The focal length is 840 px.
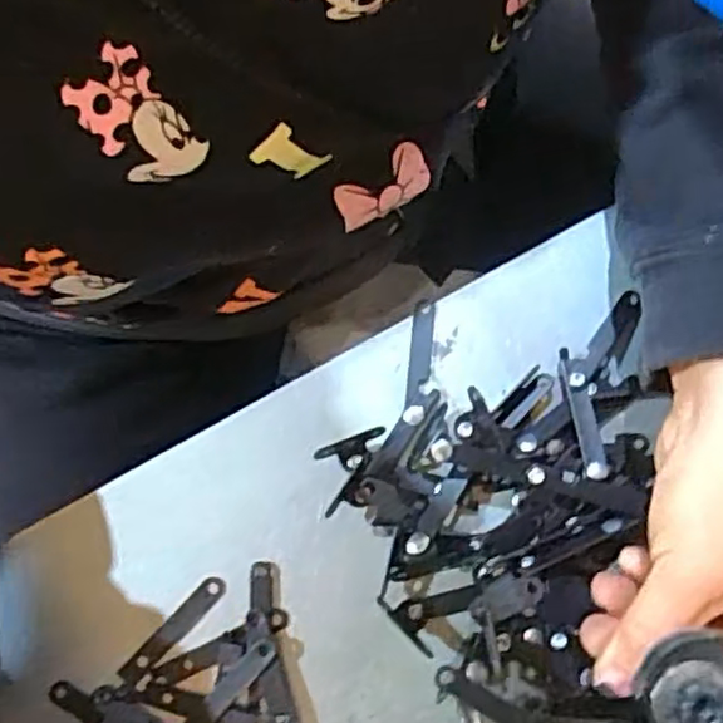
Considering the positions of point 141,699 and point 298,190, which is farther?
point 298,190

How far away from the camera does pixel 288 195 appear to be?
36.4 centimetres

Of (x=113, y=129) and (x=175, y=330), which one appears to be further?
(x=175, y=330)

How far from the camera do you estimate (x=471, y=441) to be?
1.051 feet

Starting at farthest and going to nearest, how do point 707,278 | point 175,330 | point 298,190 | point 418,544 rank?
point 175,330
point 298,190
point 418,544
point 707,278

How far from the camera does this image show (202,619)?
1.079 feet

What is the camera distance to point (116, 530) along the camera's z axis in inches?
13.16

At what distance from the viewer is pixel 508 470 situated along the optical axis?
324 mm

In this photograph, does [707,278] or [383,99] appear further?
[383,99]

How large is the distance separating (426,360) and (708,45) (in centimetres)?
15.5

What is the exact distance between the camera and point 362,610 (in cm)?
32.5

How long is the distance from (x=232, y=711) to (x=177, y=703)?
23 millimetres

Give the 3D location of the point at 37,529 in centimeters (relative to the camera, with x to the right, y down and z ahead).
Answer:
(-12.7, 6.6, 33.9)

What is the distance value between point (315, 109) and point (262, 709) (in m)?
0.228

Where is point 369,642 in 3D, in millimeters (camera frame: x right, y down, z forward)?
(3, 108, 324)

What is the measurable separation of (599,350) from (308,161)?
0.141m

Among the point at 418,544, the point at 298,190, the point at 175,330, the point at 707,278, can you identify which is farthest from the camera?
the point at 175,330

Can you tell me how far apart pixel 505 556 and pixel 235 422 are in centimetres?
11.9

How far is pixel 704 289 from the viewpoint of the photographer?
0.268 metres

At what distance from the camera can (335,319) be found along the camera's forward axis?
659 millimetres

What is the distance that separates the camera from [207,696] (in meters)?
0.319

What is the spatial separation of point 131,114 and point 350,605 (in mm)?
195

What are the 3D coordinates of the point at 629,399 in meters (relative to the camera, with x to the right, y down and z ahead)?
(0.109, 0.016, 0.334)
